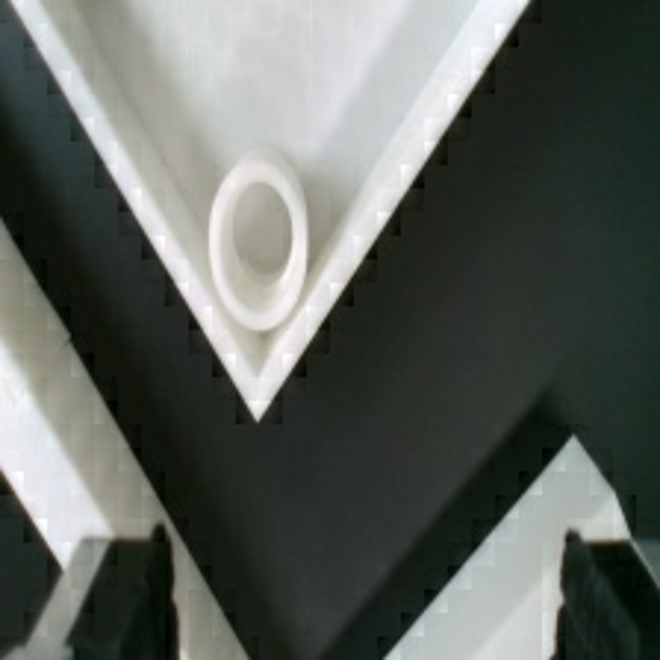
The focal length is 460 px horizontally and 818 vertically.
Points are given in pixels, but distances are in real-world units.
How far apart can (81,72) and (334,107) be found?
0.085 m

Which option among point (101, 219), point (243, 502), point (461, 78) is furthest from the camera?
point (243, 502)

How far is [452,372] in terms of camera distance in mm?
197

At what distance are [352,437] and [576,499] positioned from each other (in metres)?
0.093

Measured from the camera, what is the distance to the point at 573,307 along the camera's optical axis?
19.5 cm

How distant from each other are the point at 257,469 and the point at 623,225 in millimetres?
162

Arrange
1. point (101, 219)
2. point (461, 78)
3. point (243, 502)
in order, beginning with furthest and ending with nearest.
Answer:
point (243, 502), point (101, 219), point (461, 78)

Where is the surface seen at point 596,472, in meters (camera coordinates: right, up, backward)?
(0.111, -0.035, -0.199)

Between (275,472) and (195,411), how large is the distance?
36 mm

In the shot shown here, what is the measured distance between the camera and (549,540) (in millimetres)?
191

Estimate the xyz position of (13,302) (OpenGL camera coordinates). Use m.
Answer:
(-0.115, 0.005, -0.167)

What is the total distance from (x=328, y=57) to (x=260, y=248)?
0.048m

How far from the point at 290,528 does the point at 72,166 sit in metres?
0.119

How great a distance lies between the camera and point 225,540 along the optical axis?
0.205 m

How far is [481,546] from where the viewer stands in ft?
0.673

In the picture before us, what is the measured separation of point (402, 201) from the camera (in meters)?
0.184

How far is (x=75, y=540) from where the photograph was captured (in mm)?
170

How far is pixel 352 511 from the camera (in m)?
0.205

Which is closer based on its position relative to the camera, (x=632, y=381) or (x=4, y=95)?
(x=4, y=95)

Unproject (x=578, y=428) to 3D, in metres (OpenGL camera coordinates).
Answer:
(0.107, -0.026, -0.204)

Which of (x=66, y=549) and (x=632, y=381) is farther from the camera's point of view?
(x=632, y=381)

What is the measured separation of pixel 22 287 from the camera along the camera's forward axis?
0.173m

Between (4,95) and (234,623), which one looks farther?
(234,623)
